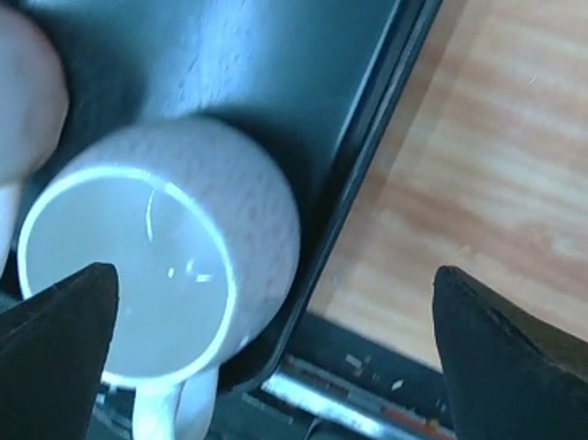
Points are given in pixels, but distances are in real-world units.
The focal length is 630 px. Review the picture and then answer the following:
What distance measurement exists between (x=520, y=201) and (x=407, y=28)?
86mm

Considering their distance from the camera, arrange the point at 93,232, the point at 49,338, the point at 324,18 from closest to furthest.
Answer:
the point at 49,338, the point at 93,232, the point at 324,18

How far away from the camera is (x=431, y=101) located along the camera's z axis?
0.257 m

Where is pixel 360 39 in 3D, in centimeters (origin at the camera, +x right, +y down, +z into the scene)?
(2.7, -7.4, 25.5)

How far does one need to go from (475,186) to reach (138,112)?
5.95 inches

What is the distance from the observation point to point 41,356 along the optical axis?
109 millimetres

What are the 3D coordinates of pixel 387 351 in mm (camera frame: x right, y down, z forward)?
(44, 62, 296)

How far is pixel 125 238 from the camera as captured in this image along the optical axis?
0.245 meters

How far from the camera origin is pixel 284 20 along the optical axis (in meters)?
0.260

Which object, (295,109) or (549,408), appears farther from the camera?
(295,109)

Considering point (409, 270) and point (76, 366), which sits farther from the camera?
point (409, 270)

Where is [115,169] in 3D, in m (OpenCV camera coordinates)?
(-0.057, -0.016, 0.201)

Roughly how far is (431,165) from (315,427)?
13.9 centimetres

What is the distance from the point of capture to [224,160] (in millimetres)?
214

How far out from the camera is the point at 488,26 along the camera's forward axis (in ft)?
0.803

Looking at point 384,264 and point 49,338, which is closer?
point 49,338

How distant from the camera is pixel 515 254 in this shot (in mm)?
266

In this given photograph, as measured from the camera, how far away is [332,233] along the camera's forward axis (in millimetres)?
256

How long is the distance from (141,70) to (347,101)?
0.304 ft

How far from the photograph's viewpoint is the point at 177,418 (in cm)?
23.3

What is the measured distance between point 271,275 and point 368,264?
0.075 meters

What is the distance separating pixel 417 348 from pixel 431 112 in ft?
0.350

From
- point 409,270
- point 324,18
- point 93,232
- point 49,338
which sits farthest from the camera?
point 409,270
